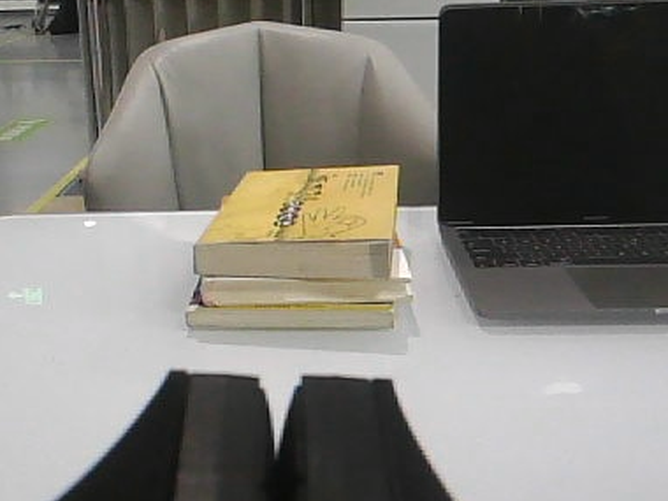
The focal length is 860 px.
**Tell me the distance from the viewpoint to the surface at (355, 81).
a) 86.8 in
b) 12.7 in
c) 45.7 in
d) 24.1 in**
c)

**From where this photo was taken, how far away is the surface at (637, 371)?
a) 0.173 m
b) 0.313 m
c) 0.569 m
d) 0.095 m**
c)

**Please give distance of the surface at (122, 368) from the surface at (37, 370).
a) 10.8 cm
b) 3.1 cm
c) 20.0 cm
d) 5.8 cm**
d)

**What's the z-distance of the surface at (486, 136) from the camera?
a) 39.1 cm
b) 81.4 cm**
b)

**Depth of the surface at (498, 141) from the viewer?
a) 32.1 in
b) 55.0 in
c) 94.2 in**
a)

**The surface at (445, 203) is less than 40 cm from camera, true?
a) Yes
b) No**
b)

